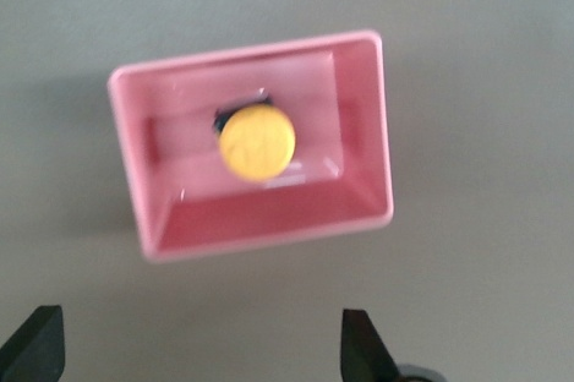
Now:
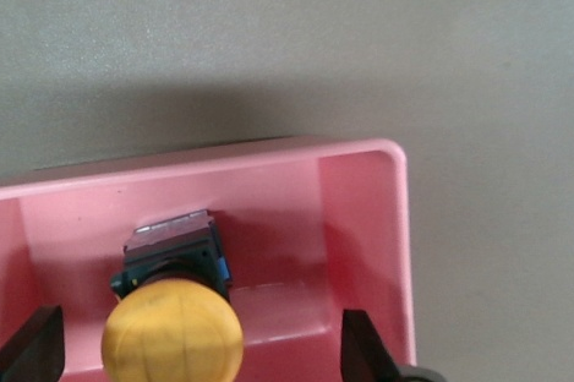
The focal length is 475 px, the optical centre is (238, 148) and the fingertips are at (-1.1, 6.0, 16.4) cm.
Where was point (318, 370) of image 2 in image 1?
[335, 193]
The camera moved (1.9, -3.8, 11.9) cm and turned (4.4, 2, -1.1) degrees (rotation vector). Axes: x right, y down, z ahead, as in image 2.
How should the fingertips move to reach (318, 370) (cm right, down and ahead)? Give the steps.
Match in image 1: (335, 193)
Lens distortion: small
With the camera's turn undone = (335, 193) rotated by (-4.4, -2, 1.1) degrees = (318, 231)
Parallax in y = 231 - 370 = -139 px
Pixels from centre = 231 - 148 = 83 px
Depth = (focal length * move down - pixels from centre * move ahead) / parallax = (475 * (-3.8) - 83 * 11.9) / (-139) = (-1805 - 987.7) / (-139) = -2792.7 / (-139) = 20.1 cm
Right of the camera = (x - centre x) * depth / focal length = (318 - 238) * 20.1 / 475 = 3.4 cm
Down from the camera = (y - centre y) * depth / focal length = (370 - 148) * 20.1 / 475 = 9.4 cm
From the fingertips = (right, down, depth) - fingertips = (3.4, 9.4, 20.1) - (-1.1, 6.0, 16.4) = (4.5, 3.4, 3.7) cm
If I closed now, would that point be between the fingertips? no
